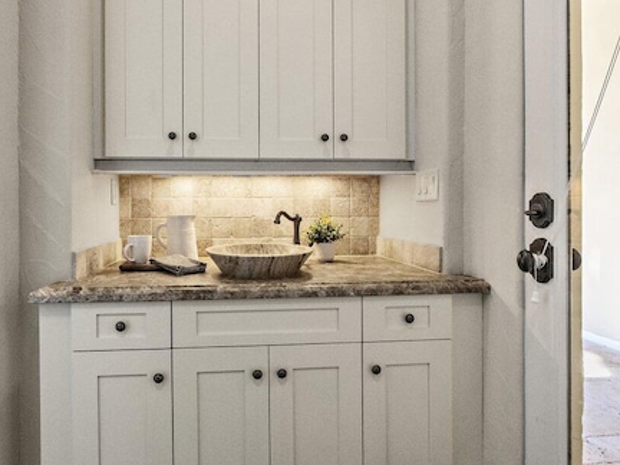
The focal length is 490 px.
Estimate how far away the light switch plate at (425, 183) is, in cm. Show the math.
Endpoints: (427, 169), (427, 202)
Actual size ≈ 12.8 cm
Size in pixels = 202 - 169 = 33 px
Depth = focal length · actual size / size in pixels = 490 · 12.8 / 33 = 190.1 cm
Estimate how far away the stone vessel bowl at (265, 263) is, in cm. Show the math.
Endpoints: (206, 252), (312, 252)
Actual size ≈ 37.9 cm
Size in pixels = 312 - 206 = 106 px
Depth = focal length · actual size / size in pixels = 490 · 37.9 / 106 = 175.2 cm
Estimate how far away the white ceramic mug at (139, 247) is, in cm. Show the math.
Endpoints: (138, 234), (138, 264)
Actual size ≈ 12.1 cm
Size in pixels = 264 - 234 = 30 px
Depth = focal length · actual size / size in pixels = 490 · 12.1 / 30 = 197.6 cm
